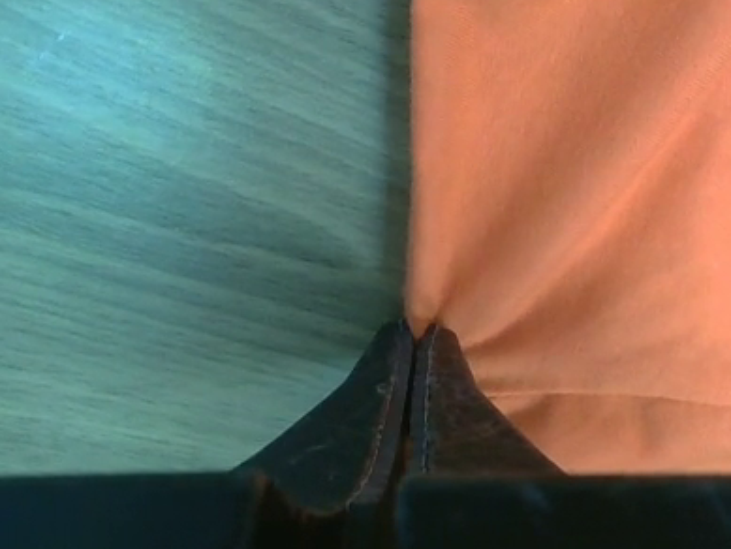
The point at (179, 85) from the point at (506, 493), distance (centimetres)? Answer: Roughly 10.8 cm.
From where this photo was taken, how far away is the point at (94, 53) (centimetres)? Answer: Roughly 12.2 cm.
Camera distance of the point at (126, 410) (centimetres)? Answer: Roughly 15.4 cm.
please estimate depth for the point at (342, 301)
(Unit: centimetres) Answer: Roughly 14.6 cm.
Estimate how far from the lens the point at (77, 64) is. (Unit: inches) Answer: Roughly 4.8 in.
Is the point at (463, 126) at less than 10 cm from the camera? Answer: Nope.
